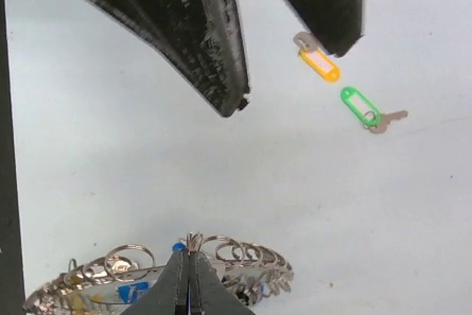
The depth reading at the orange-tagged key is 17 inches.
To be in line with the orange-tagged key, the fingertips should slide 5 inches right.
